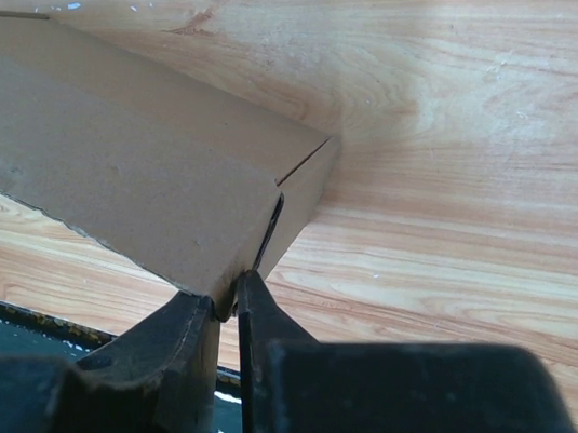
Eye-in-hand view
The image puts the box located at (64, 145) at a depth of 13.9 centimetres.
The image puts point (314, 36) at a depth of 21.3 centimetres.
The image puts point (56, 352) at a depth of 34.0 centimetres.
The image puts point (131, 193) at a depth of 13.3 centimetres.
